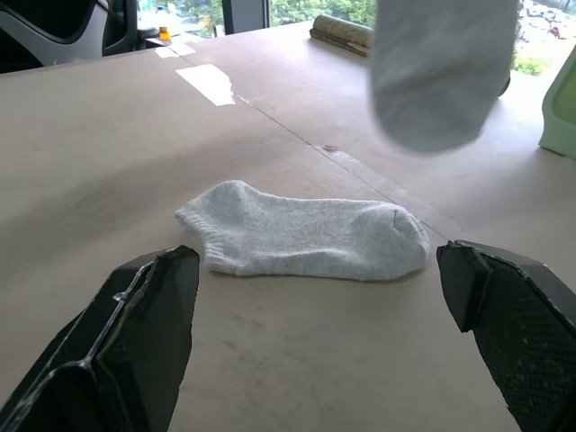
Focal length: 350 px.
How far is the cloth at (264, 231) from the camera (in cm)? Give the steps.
Actual size ≈ 17.6 cm
Edges: (177, 219), (426, 255)
Apparent size = sqrt((426 - 177)^2 + (255 - 219)^2) = 252 px
Depth = focal length * actual size / apparent size = 350 * 17.6 / 252 = 24.4 cm
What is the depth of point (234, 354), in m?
0.184
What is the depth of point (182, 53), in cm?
58.0
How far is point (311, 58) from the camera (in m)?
0.548
